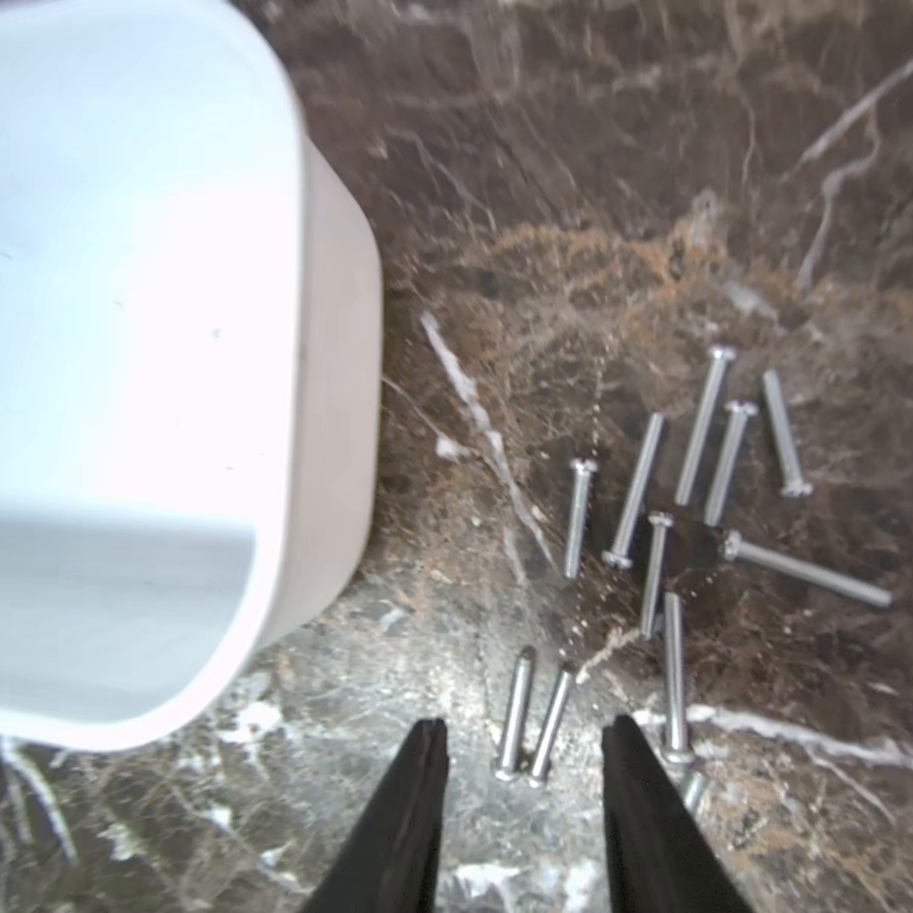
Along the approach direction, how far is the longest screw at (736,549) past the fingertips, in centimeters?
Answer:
About 5.2 centimeters
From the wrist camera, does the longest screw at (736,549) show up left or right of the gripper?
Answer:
Right
